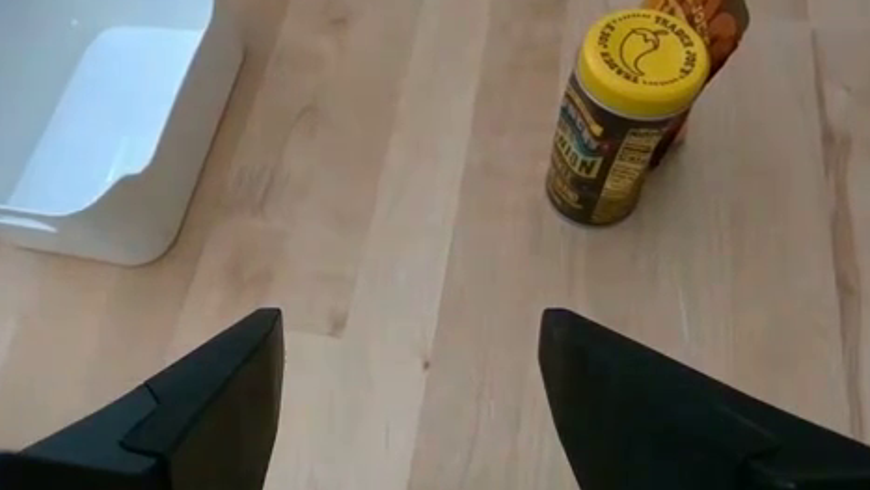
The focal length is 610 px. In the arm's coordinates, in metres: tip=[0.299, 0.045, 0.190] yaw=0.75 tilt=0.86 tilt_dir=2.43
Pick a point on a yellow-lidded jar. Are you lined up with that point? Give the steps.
Yellow-lidded jar: at (641, 68)
Where the gripper would land, going straight down: (435, 483)
Error right in the image ≈ 0.091 m
Error up in the image ≈ 0.135 m
Image right, in the arm's axes = (cos(yaw), sin(yaw)) = (cos(0.75), sin(0.75)) = (0.732, 0.682)
Image up, in the arm's axes = (-sin(yaw), cos(yaw)) = (-0.682, 0.732)
Move = error right × image right + error up × image up = 0.091 × (0.732, 0.682) + 0.135 × (-0.682, 0.732) = (-0.025, 0.161) m
Target = tip + move = (0.299, 0.045) + (-0.025, 0.161) = (0.274, 0.206) m
Length of the move = √((-0.025)² + 0.161²) = 0.163 m
Lined up (within 0.02 m)? 0.163 ≥ 0.02, so no
